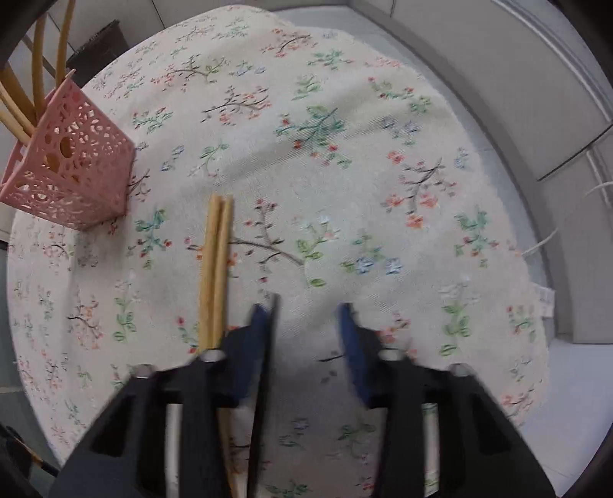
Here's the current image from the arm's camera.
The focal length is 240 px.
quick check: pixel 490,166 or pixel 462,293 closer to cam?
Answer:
pixel 462,293
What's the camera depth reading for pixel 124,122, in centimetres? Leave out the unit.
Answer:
15.6
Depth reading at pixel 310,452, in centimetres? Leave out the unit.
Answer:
10.5
